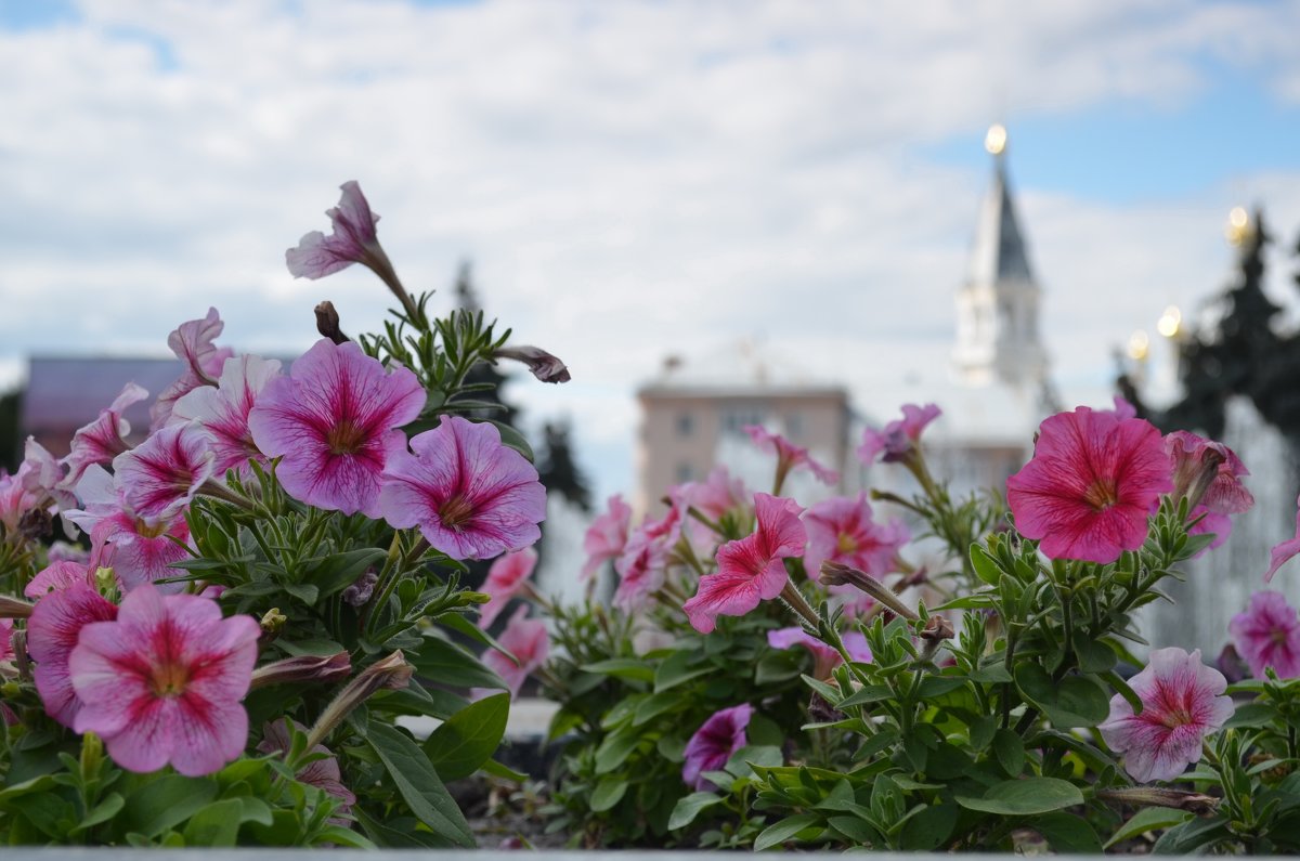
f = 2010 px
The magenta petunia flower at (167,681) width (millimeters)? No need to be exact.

69

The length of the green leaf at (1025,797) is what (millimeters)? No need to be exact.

51

